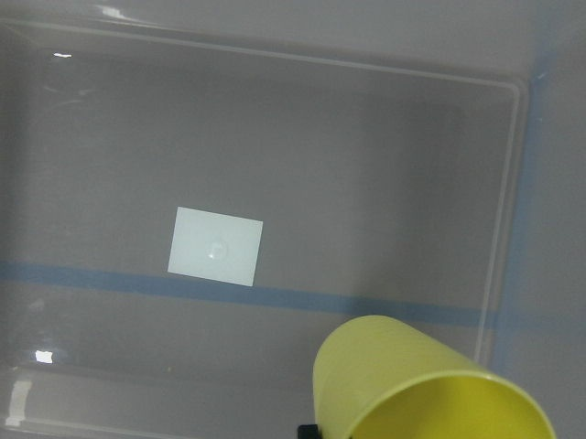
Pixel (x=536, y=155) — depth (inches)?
Maybe 8.1 in.
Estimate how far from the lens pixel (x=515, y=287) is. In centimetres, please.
21.1 cm.
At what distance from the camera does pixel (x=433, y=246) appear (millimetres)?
I'd say 220 mm.
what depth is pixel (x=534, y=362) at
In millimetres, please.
It's about 215 mm away.
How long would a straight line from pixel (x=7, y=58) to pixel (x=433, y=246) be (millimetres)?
Around 236 mm.
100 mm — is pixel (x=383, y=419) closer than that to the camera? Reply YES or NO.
NO.
